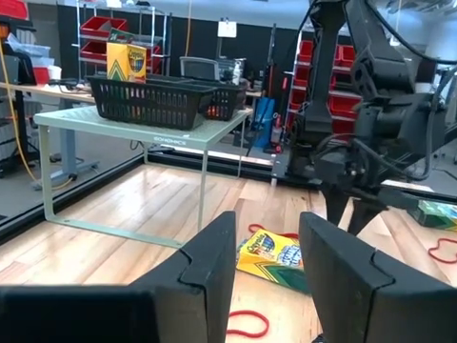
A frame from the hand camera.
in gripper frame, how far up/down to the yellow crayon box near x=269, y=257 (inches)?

Down: 6.7 in.

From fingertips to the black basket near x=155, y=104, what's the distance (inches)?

12.9 in.

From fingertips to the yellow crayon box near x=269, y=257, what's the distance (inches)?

11.1 in.

